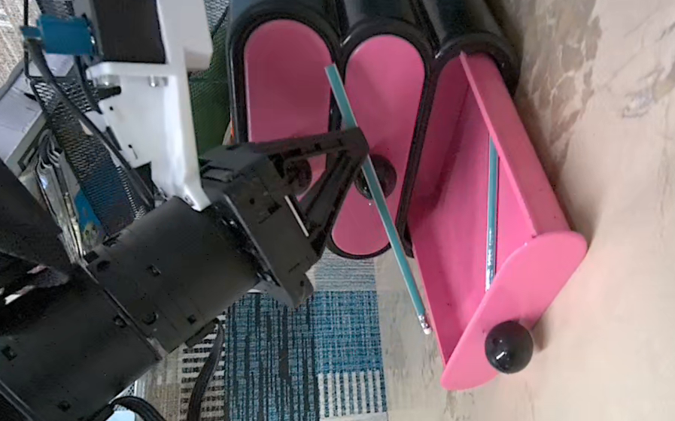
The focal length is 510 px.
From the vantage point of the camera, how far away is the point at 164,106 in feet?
0.89

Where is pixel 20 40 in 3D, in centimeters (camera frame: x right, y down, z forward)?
(-35.0, -17.3, 72.6)

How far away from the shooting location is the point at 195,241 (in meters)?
0.27

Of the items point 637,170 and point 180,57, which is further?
point 180,57

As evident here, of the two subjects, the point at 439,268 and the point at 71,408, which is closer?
the point at 71,408

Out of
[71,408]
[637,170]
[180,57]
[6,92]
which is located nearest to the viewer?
[637,170]

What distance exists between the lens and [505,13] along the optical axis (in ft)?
1.24

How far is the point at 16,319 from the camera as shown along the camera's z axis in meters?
0.24

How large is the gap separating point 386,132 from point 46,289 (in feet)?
0.70

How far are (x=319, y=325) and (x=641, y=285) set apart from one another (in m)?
0.73

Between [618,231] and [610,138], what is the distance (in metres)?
0.04

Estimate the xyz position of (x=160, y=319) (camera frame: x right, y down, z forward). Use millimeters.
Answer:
(-79, 49, 258)

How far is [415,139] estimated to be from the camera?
37.2cm

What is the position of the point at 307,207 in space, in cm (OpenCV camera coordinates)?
(-1.4, 0.0, 31.1)

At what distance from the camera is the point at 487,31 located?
34.1cm

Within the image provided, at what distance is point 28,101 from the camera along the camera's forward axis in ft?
1.98

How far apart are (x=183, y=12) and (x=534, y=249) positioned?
7.75 inches

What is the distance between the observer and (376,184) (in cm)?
35.1

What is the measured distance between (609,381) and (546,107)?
0.535 ft

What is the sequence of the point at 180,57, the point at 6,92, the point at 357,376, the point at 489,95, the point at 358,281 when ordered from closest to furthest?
the point at 180,57 → the point at 489,95 → the point at 6,92 → the point at 357,376 → the point at 358,281

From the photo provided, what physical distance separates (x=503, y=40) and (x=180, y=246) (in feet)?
0.75

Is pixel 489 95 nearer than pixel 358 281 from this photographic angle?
Yes

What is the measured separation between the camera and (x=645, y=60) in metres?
0.22
